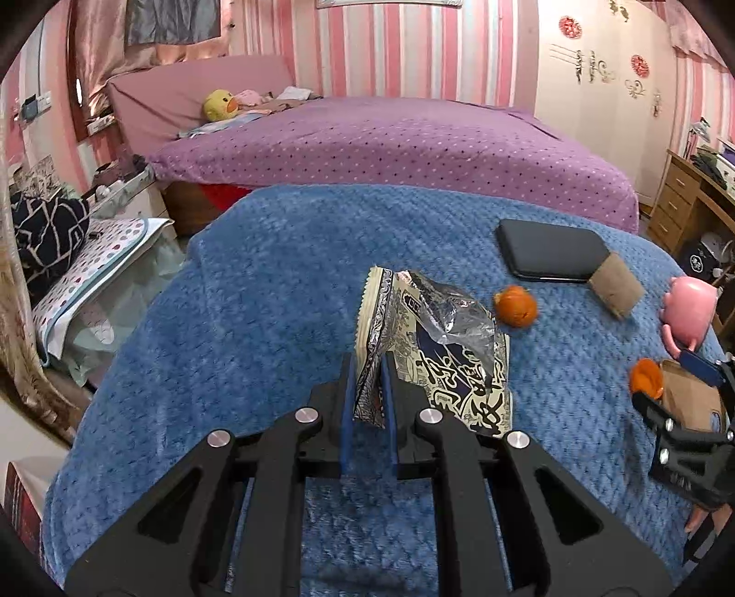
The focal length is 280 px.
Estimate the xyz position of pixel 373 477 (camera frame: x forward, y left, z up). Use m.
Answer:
(0.133, -0.003, -0.103)

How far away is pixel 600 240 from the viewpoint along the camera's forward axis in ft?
0.848

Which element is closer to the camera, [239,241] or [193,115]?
[239,241]

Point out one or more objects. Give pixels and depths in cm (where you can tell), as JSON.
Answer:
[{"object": "purple bed", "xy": [390, 142], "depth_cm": 79.4}, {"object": "torn snack wrapper", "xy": [436, 349], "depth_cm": 14.0}, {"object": "lid", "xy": [645, 379]}]

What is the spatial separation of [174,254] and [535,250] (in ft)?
2.282

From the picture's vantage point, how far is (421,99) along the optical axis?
5.929 ft

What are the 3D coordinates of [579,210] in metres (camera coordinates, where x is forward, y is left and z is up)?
(0.746, -0.729, 0.281)

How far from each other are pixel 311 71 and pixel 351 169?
2.264m

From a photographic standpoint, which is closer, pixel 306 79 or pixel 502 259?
pixel 502 259

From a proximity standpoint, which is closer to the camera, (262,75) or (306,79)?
(262,75)

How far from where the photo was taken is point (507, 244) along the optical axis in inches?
10.16

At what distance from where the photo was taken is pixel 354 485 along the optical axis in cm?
12.9

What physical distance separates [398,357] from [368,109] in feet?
4.776

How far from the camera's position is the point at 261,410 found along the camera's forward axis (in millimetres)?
158

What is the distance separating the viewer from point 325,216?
0.311 m

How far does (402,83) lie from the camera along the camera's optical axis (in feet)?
6.968

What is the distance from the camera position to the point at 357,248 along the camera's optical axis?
272 millimetres

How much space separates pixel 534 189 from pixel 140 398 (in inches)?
40.13
